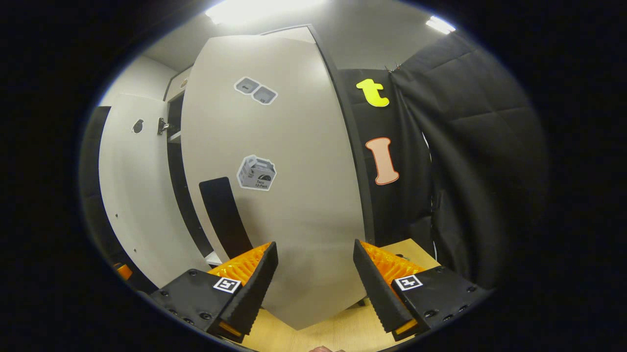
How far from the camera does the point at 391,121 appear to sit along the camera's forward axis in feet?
2.731

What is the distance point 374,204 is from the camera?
84.0 centimetres

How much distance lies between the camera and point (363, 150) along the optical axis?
823mm

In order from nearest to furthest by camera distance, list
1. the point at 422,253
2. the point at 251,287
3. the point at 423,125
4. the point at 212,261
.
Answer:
the point at 251,287 < the point at 212,261 < the point at 422,253 < the point at 423,125

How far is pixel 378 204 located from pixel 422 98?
79.1 centimetres

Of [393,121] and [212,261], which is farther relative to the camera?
[393,121]

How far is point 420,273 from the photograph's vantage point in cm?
6.3

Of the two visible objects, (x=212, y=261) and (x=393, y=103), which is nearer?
(x=212, y=261)

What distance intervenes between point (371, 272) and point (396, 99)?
1.144m

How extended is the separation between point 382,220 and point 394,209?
10.8 centimetres

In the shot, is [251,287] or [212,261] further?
[212,261]

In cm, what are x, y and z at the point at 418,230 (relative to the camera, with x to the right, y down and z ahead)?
(68.2, 38.0, 81.6)

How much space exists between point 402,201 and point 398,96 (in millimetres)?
818

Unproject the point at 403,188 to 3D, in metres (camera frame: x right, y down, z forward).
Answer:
(0.546, 0.065, 0.854)

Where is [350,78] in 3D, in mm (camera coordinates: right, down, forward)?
(237, -759, 818)

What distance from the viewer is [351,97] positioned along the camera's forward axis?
815mm

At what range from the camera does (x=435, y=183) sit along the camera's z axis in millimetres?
762

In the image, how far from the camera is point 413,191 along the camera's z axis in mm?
834

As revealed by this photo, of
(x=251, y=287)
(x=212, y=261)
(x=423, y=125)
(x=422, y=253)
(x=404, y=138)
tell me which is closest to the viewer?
(x=251, y=287)

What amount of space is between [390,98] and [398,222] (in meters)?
0.929

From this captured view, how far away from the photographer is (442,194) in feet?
2.358

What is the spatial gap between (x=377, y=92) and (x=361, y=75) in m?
0.187

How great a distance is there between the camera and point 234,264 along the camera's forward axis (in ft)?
0.293
